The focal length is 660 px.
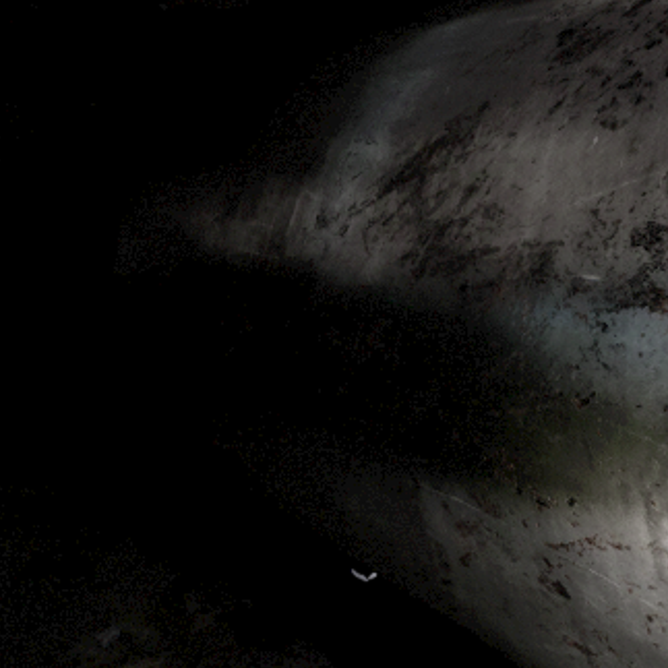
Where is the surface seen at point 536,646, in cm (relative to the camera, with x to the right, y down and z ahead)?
(70, 107, 280)

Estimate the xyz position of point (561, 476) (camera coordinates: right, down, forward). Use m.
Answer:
(0.66, 0.39, 2.25)

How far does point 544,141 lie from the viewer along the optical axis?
7.42ft

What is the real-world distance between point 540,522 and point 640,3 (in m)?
1.76

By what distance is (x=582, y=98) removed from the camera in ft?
7.31

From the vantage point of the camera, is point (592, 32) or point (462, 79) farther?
point (462, 79)

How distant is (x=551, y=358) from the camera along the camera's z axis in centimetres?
219

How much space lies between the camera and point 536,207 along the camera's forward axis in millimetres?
2238

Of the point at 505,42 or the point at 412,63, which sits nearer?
the point at 505,42

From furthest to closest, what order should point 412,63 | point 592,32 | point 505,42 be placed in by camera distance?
point 412,63 > point 505,42 > point 592,32

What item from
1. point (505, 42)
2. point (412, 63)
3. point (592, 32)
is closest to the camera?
point (592, 32)

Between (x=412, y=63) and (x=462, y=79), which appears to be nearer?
(x=462, y=79)

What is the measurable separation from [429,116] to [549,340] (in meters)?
1.07

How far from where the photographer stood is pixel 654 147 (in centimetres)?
200

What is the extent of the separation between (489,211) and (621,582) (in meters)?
1.16

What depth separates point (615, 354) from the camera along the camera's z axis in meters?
2.05

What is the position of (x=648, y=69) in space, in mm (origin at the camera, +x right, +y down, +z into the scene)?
(962, -844, 2103)

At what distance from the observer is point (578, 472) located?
2.21 meters

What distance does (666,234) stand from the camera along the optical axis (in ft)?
6.38

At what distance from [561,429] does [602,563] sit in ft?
1.31

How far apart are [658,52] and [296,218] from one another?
1607mm

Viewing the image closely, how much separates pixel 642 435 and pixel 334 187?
5.15 ft

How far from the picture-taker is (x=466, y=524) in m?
2.67
